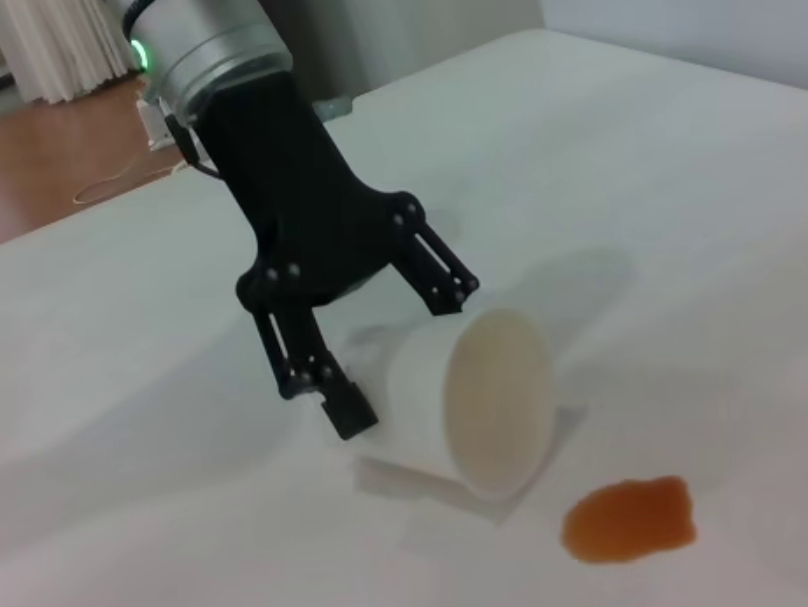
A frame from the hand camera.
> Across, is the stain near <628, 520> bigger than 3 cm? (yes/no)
Yes
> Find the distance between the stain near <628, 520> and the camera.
38.0 cm
